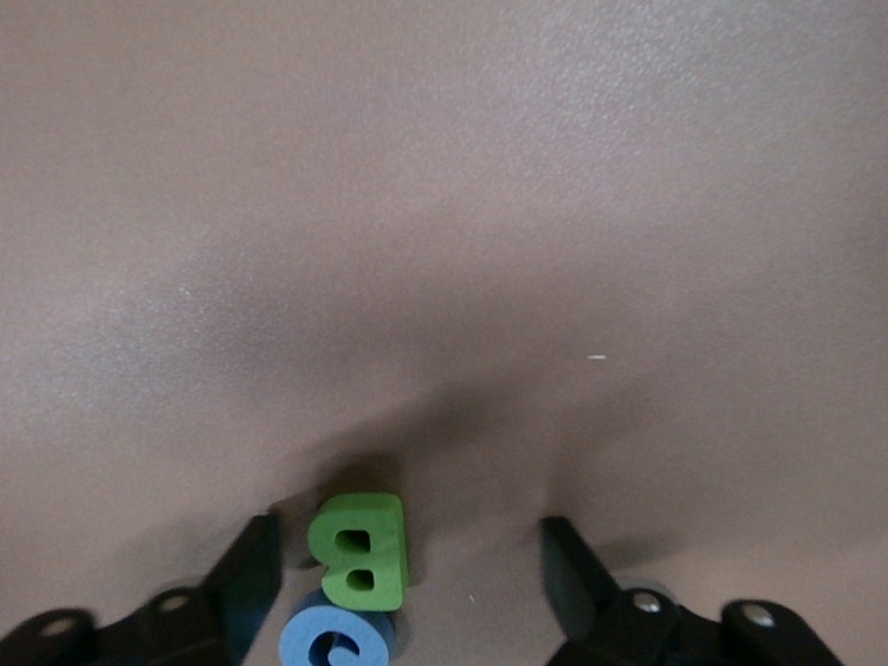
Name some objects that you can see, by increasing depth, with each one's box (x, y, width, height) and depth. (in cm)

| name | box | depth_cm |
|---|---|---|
| green foam letter B | [308, 493, 100, 119] | 14.6 |
| blue foam number | [279, 590, 116, 76] | 14.8 |

